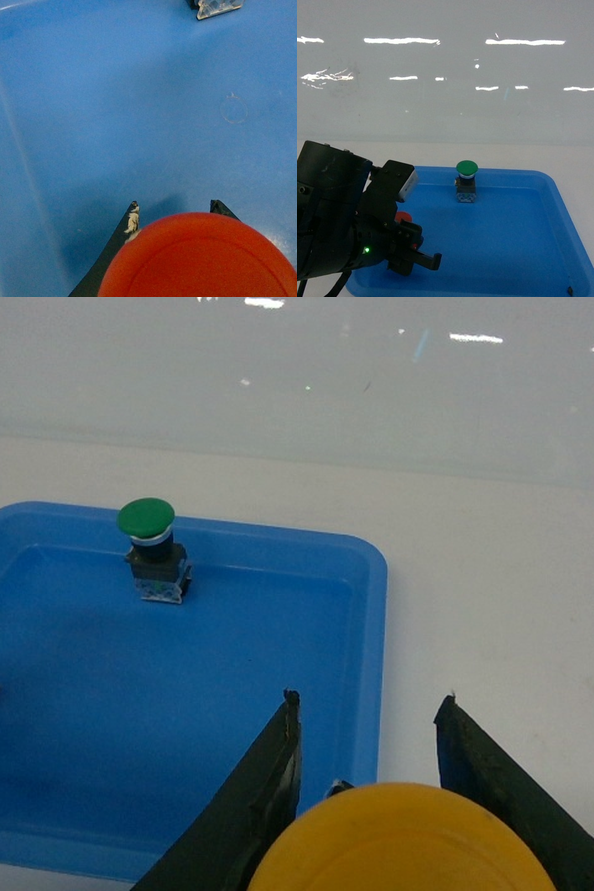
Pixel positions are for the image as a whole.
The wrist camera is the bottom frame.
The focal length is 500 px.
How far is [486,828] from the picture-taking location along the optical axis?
0.061 meters

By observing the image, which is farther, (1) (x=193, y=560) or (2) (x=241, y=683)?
(1) (x=193, y=560)

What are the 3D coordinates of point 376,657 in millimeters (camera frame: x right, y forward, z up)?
(52, 319, -42)

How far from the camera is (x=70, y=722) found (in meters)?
0.321

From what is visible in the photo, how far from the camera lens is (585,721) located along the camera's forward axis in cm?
32.1

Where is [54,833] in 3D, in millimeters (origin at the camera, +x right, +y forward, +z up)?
(-131, 272, -130)

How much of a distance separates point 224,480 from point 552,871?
48.8 centimetres

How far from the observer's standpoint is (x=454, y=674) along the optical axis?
1.136 ft

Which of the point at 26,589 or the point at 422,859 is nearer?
the point at 422,859

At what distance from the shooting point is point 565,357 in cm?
47.0

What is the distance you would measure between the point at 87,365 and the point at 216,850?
58.7 centimetres

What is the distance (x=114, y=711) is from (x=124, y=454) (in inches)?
12.59

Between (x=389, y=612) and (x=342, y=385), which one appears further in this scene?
(x=342, y=385)

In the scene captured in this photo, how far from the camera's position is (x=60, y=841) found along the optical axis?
0.243m

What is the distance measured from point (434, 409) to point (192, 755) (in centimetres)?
40.9

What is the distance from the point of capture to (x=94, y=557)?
42.4 centimetres

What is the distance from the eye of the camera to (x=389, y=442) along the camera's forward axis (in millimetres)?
532

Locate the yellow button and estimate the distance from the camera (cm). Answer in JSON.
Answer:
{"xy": [401, 841], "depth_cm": 5.9}
